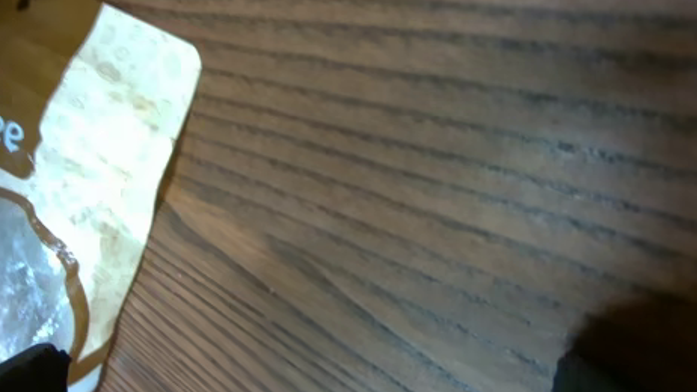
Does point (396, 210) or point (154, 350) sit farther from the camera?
point (154, 350)
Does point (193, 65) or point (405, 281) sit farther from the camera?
point (193, 65)
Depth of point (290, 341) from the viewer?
13.6 cm
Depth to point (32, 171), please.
15.5 cm
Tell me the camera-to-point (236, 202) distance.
13.9 cm
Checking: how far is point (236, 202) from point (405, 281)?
5.4 cm
